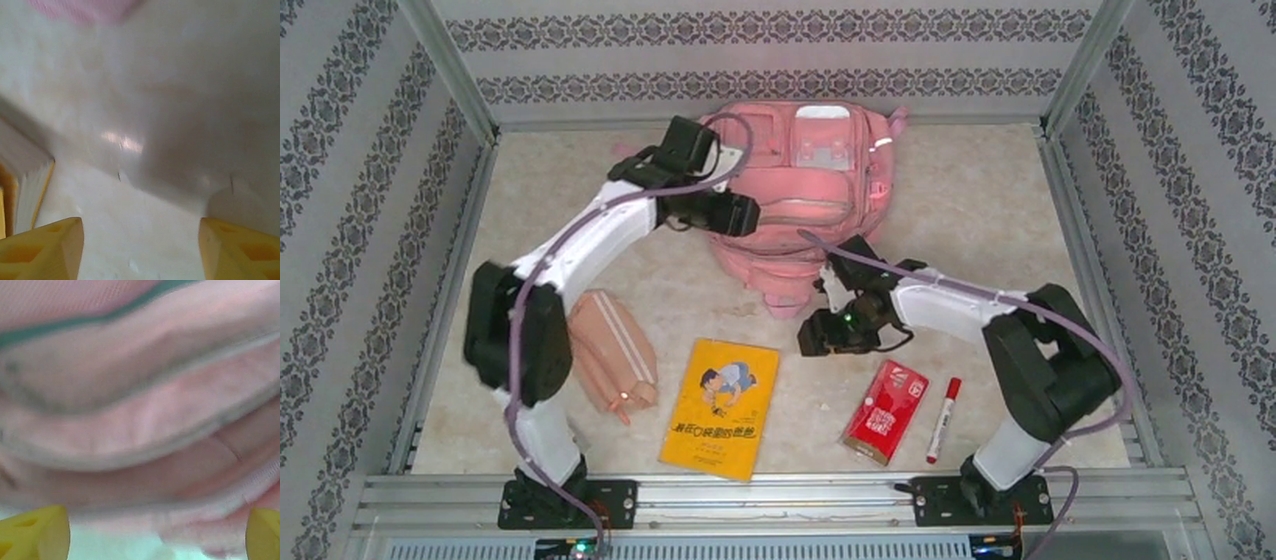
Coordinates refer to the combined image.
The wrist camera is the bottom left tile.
how far from the bag at (x=144, y=365) are the gripper tips right now
(in inches) Tell me briefly.
About 4.1 inches.

